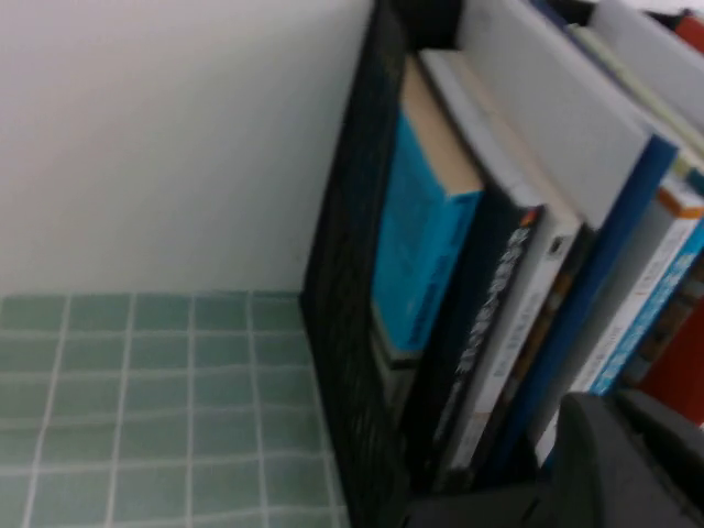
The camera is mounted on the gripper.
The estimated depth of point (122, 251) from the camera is 568 mm.
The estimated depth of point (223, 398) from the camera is 530 mm.
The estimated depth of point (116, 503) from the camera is 447 mm.
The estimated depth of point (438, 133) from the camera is 390 mm.
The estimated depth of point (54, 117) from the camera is 483 mm.
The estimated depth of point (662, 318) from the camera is 398 mm.
